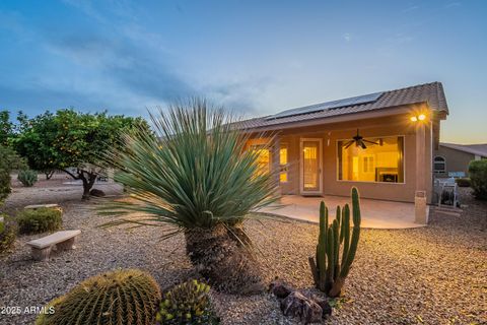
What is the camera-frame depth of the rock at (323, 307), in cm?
221.9
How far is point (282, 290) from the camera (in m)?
2.484
